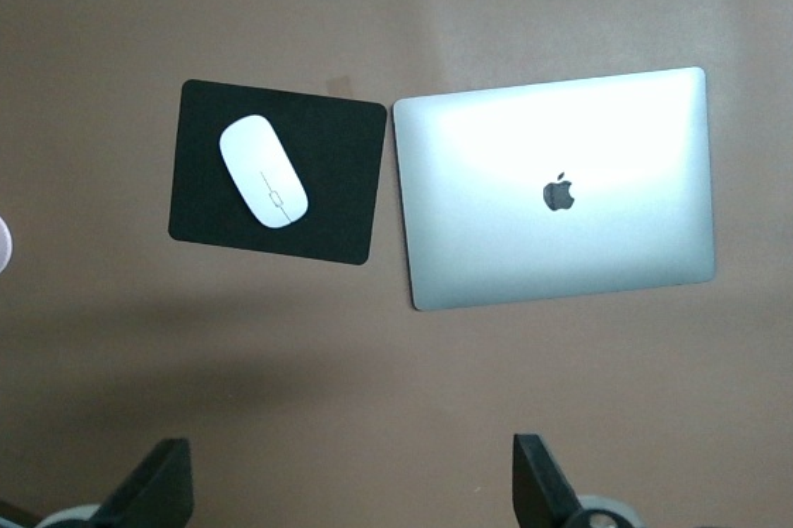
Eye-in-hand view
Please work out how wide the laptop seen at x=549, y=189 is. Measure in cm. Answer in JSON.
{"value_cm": 20.9}

